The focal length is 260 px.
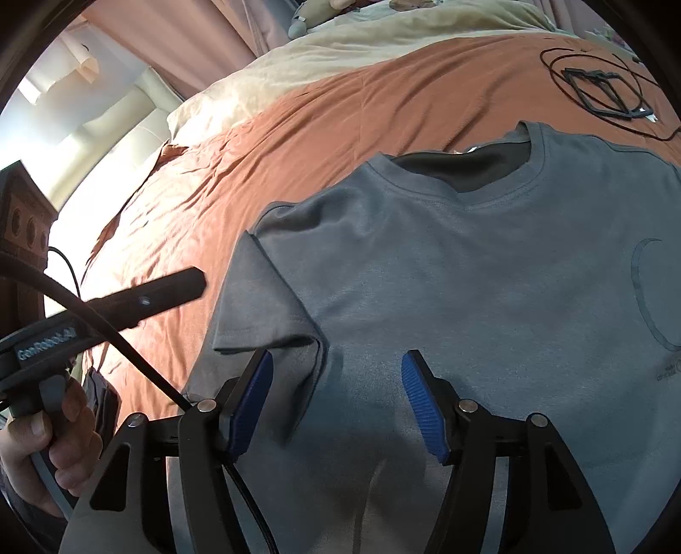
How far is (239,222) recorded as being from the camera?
0.449m

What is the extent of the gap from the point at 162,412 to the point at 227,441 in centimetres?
36.3

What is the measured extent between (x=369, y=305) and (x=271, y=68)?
0.850 meters

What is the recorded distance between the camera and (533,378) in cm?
13.8

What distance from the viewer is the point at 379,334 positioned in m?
0.211

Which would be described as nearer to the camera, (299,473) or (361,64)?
(299,473)

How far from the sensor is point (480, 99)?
0.925ft

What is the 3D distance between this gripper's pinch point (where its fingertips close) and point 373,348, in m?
0.083

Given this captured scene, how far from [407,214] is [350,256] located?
0.237 ft

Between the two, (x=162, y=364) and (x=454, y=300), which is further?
(x=162, y=364)

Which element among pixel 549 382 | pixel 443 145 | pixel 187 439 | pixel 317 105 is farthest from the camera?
pixel 317 105

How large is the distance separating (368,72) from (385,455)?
68.1cm

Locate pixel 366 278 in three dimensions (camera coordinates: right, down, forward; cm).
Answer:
(2.7, -1.0, 24.1)

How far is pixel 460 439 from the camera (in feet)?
0.217

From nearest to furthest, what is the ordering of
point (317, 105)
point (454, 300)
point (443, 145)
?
point (454, 300) → point (443, 145) → point (317, 105)

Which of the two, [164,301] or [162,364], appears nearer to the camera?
[164,301]

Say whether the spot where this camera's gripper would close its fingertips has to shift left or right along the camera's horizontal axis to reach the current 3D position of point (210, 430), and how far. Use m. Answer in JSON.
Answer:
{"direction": "left", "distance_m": 0.041}

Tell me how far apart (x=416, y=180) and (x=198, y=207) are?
0.532m

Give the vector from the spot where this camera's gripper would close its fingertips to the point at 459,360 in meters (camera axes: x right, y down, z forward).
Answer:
(0.088, 0.015, 0.044)

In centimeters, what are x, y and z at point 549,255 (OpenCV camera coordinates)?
(17.9, -2.8, 16.9)

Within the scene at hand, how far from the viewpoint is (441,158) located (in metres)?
0.244

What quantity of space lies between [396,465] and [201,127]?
1048mm

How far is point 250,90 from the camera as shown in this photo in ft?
2.062

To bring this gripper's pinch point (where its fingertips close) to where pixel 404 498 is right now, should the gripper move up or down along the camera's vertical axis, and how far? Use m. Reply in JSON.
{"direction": "down", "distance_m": 0.106}

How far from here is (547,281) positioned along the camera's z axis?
0.162m

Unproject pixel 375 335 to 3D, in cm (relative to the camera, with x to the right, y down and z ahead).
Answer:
(3.2, 3.7, 21.2)

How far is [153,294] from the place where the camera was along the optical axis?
14.1 cm
